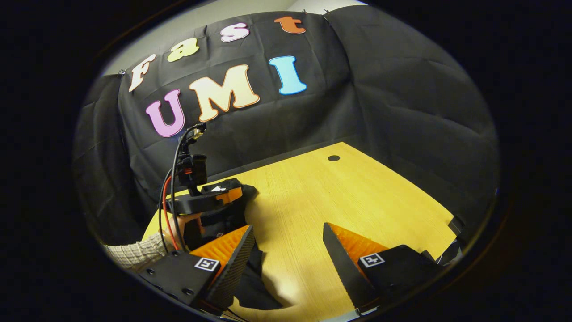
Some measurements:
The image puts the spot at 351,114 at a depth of 815 millimetres.
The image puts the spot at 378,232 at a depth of 265 millimetres.
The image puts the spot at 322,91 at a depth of 725 millimetres.
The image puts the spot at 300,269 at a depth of 239 millimetres.
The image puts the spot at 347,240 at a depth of 104 millimetres.
